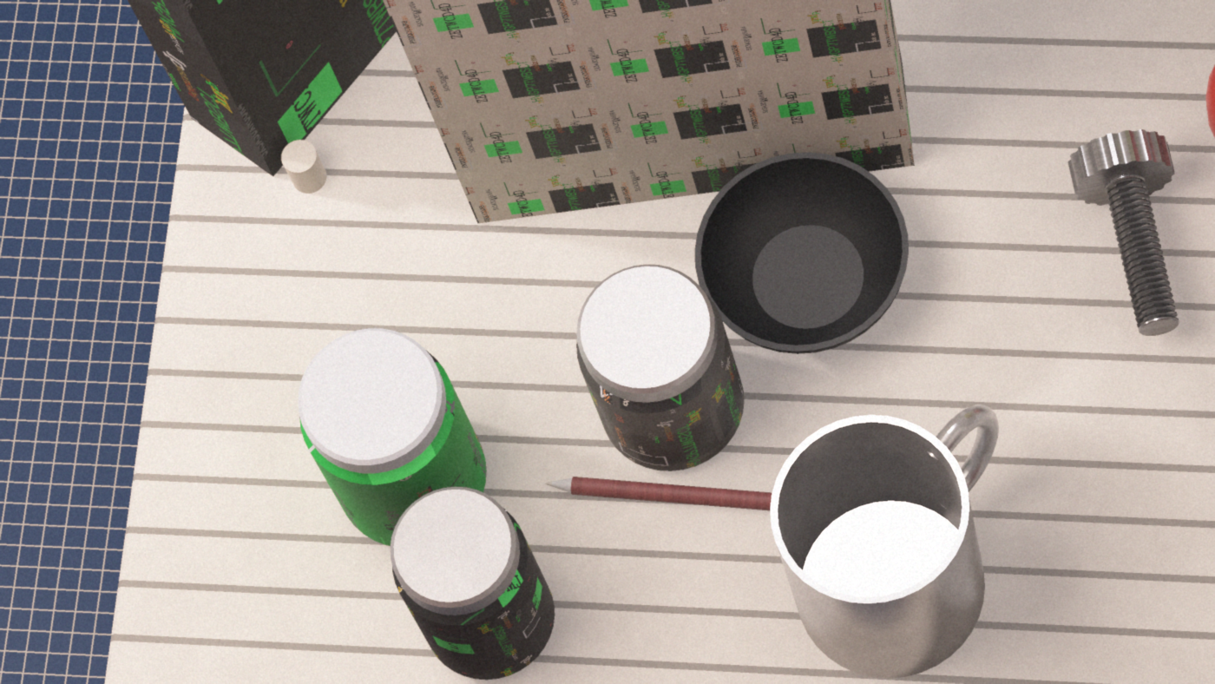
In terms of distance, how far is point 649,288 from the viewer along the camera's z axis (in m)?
2.123

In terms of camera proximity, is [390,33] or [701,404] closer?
[701,404]

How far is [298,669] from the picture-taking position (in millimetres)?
2190

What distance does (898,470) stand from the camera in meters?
2.133

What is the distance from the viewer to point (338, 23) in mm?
2245

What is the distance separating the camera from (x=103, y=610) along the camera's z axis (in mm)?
3139

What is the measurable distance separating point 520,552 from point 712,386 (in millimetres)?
119

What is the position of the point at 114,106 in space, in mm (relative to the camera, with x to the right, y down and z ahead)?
(-348, -166, 3277)

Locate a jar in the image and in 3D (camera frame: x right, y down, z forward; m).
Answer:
(471,583), at (-0.061, 0.108, 2.078)

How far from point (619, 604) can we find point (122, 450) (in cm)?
105.6

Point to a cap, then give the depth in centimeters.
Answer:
[304,167], 225.6 centimeters

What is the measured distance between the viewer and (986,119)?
7.363ft

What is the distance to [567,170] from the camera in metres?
2.211

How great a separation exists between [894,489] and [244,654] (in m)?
0.317

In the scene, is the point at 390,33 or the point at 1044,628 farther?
the point at 390,33

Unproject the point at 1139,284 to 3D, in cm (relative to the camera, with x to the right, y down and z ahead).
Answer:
(24.8, -2.7, 217.0)

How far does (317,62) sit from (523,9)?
228 millimetres

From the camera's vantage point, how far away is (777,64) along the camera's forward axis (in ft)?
6.963
